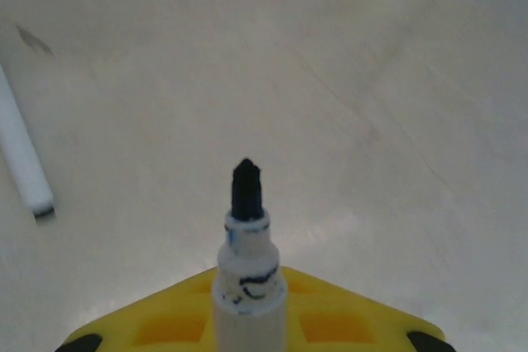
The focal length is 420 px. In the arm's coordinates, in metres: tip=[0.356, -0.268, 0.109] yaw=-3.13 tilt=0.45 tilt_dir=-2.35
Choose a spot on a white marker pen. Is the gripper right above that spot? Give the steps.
White marker pen: pixel (251, 248)
Going straight down, the gripper lands at: (183, 188)
Error right in the picture: about -0.012 m (measured in the arm's xy plane; from this camera angle, the point appears right of the landing spot)
Error up in the picture: about 0.026 m (measured in the arm's xy plane; from this camera angle, the point appears below the landing spot)
Picture right, in the arm's axes = (cos(yaw), sin(yaw)) = (cos(-3.13), sin(-3.13)) = (-1.000, -0.012)
Picture up, in the arm's axes = (-sin(yaw), cos(yaw)) = (0.012, -1.000)
Move = error right * picture right + error up * picture up = -0.012 * (-1.000, -0.012) + 0.026 * (0.012, -1.000) = (0.012, -0.026) m
Goal = tip + move = (0.356, -0.268) + (0.012, -0.026) = (0.368, -0.294) m
Distance to move = sqrt(0.012^2 + (-0.026)^2) = 0.029 m
Lined up (within 0.02 m)? 0.029 >= 0.02, so no
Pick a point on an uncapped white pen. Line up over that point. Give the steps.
Uncapped white pen: pixel (0, 104)
Going straight down, the gripper lands at: (183, 188)
Error right in the picture: about -0.065 m
Error up in the picture: about 0.038 m
Picture right, in the arm's axes = (cos(yaw), sin(yaw)) = (cos(-3.13), sin(-3.13)) = (-1.000, -0.012)
Picture up, in the arm's axes = (-sin(yaw), cos(yaw)) = (0.012, -1.000)
Move = error right * picture right + error up * picture up = -0.065 * (-1.000, -0.012) + 0.038 * (0.012, -1.000) = (0.065, -0.037) m
Goal = tip + move = (0.356, -0.268) + (0.065, -0.037) = (0.421, -0.305) m
Distance to move = sqrt(0.065^2 + (-0.037)^2) = 0.075 m
Lined up to begin with (within 0.02 m)? 0.075 >= 0.02, so no
